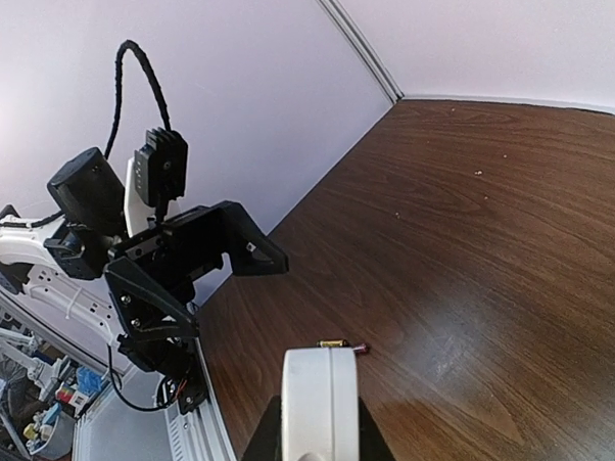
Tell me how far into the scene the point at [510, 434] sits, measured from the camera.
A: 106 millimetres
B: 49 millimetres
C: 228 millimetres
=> C
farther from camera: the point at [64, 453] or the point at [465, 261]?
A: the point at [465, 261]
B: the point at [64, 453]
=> B
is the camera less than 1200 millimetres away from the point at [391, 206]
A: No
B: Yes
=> B
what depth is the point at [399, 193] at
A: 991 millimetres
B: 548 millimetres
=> B
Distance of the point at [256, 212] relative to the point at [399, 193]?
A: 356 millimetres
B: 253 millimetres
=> A
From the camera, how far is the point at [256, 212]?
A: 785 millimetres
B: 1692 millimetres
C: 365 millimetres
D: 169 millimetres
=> A
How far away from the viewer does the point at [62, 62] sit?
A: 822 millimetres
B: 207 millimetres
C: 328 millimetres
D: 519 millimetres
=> D
